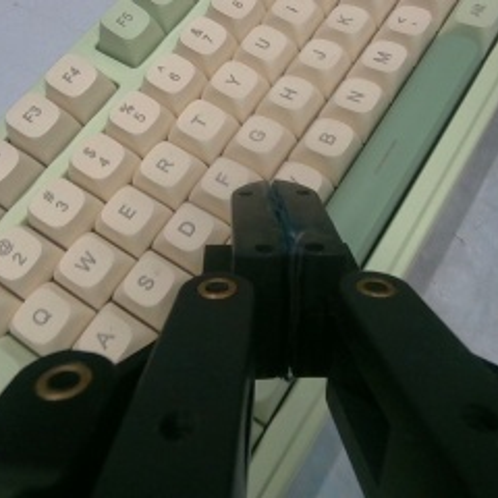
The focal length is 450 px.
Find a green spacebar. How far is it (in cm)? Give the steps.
Position in the image: (374, 187)
Edges: (378, 126), (426, 155)
Size in the image = √((426 - 378)² + (155 - 126)²) = 56 px
Physical size ≈ 1.7 cm
Depth = focal length · physical size / size in the image = 450 · 1.7 / 56 = 13.7 cm
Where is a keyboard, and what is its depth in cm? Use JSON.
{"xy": [208, 96], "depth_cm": 14.9}
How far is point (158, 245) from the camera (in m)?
0.131
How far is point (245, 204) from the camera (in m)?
0.103
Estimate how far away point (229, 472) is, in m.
0.047
